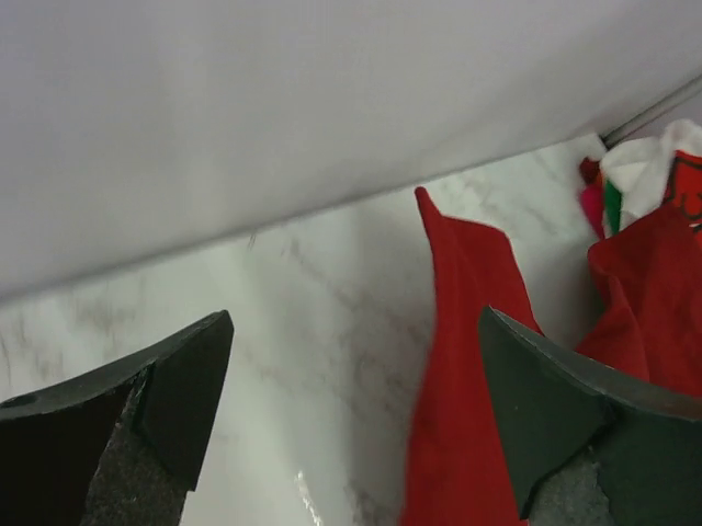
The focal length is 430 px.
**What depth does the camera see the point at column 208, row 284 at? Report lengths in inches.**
14.2 inches

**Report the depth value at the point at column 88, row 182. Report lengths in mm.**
215 millimeters

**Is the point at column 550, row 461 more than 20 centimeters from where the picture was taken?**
no

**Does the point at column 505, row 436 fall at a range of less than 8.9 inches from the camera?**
yes

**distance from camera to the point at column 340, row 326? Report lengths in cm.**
39.8 centimeters

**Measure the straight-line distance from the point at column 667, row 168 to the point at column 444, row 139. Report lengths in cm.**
35.0 centimeters

